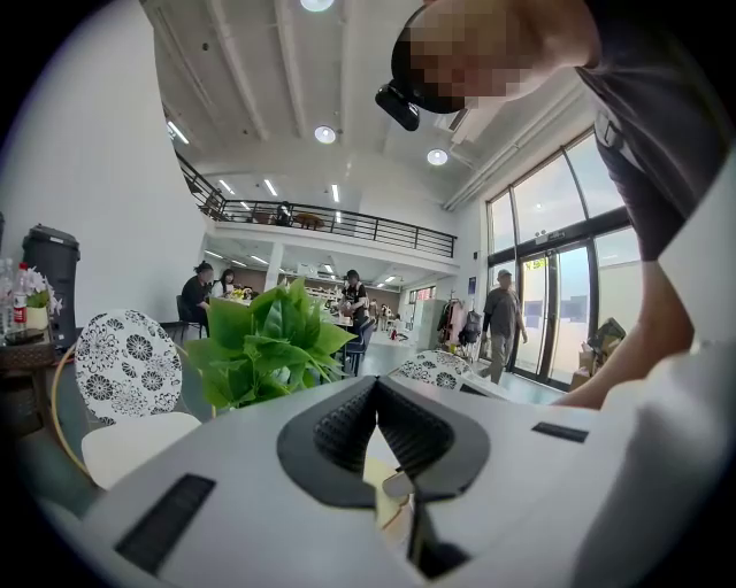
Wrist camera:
Under 7.8m from the camera, the spot at pixel (483, 355)?
Yes

Under 0.1m from the camera, the spot at pixel (220, 356)?
No

Under 0.4m from the camera, the spot at pixel (265, 395)?
Yes

Under 10m from the camera, the spot at pixel (320, 195)?
Yes

Under 9m from the camera, the spot at pixel (386, 151)?
Yes

